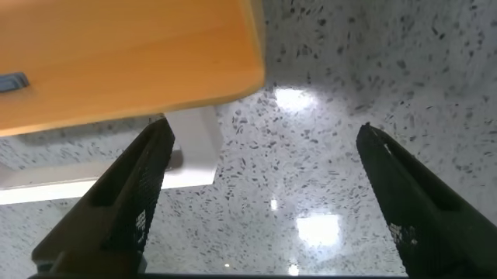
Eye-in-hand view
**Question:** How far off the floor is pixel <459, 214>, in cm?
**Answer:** Its height is 7.1 cm.

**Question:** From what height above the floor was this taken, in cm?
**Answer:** The camera is at 12.1 cm.

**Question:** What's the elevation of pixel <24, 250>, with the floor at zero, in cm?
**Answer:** Its height is 0.0 cm.

